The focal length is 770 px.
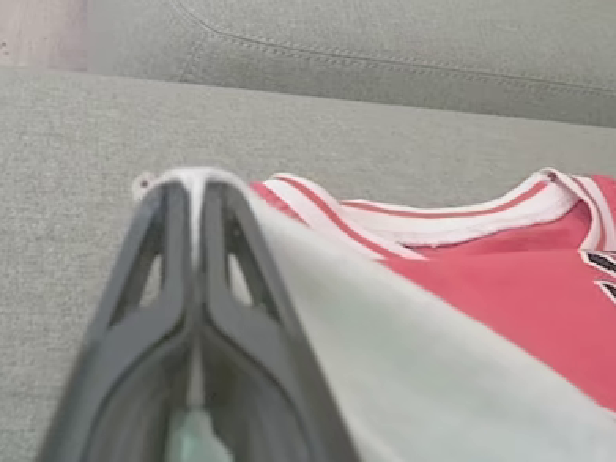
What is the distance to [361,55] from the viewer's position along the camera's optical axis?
0.57 m

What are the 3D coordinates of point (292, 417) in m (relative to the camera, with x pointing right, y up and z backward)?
(-0.002, -0.017, -0.073)

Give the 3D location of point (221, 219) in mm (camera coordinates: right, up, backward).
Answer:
(-11, 1, -96)

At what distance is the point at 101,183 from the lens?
274mm

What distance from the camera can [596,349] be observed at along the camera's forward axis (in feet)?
0.75

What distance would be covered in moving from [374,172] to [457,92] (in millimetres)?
285

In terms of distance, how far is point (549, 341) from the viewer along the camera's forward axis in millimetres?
228

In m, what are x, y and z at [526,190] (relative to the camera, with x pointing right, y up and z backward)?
(0.090, 0.018, -0.337)

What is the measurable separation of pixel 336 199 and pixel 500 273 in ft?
0.24

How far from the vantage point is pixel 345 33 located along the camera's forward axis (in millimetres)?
570

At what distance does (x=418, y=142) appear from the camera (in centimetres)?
37.6

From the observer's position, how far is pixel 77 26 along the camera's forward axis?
123.9 cm

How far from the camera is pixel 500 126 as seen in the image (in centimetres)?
42.7

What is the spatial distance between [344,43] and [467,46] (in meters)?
0.10

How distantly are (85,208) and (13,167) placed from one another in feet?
0.12

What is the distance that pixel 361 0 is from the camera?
59.9 cm
